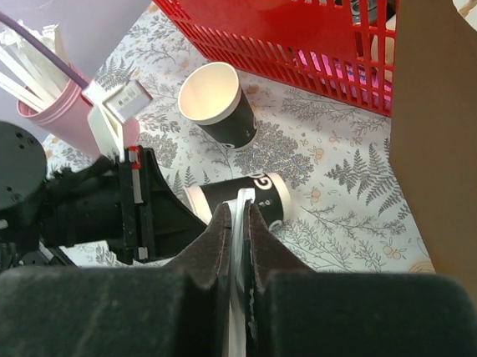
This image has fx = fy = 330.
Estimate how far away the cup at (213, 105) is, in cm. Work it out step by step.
Actual size ≈ 11.8 cm
Endpoints: (198, 68), (231, 148)
Size in pixels = √((231 - 198)² + (148 - 68)²) = 87 px
Distance = focal length × actual size / size in pixels = 330 × 11.8 / 87 = 44.8 cm
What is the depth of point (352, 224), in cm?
38.4
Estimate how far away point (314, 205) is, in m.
0.41
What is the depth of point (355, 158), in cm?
41.7
